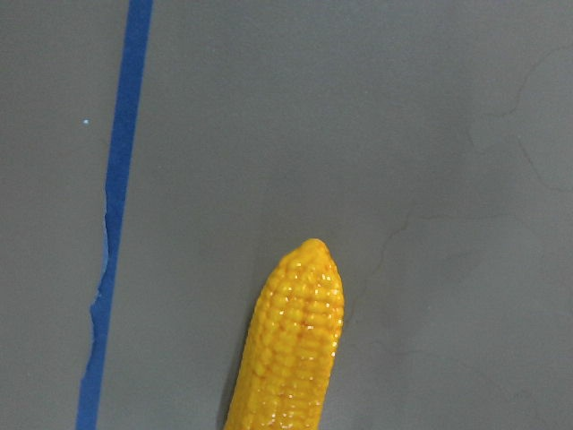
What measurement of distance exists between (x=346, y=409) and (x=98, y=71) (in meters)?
0.197

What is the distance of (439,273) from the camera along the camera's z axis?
7.77 inches

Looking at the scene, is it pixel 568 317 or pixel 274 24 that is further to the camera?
pixel 568 317

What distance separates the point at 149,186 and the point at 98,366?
9.2cm

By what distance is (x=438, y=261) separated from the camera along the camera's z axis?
19.6 centimetres

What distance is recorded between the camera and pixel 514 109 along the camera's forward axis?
187 mm

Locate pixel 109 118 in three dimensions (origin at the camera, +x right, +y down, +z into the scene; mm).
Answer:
(-78, -42, 182)

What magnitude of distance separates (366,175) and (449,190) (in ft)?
0.130

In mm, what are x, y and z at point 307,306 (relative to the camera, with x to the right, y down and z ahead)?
(8, 36, 161)

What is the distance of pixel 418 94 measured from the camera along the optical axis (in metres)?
0.185

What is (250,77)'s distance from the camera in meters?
0.182

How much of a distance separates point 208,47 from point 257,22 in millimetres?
24

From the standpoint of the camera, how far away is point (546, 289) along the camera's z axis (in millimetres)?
201

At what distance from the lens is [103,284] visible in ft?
0.634

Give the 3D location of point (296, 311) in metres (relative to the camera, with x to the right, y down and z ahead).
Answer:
(0.004, 0.038, 0.161)

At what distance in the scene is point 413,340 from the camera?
20.2cm

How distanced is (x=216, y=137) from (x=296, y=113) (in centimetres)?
3.8

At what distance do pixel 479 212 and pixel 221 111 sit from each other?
128mm

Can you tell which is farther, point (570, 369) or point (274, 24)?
point (570, 369)

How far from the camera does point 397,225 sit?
0.193m
